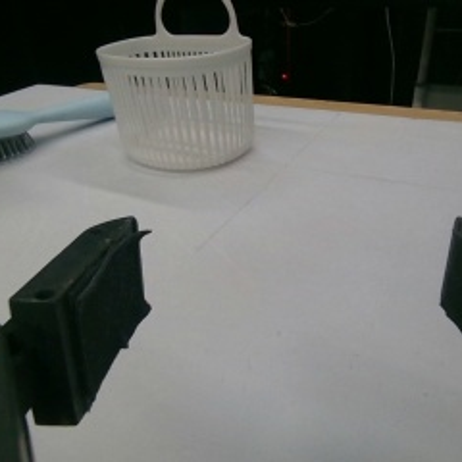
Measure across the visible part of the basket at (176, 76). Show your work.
Real size ≈ 11.6 cm
Edge pixels: (109, 86), (252, 82)
Size in pixels = sqrt((252 - 109)^2 + (86 - 82)^2) = 143 px
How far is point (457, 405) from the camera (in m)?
0.164
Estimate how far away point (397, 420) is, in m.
0.160
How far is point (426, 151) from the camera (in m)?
0.365
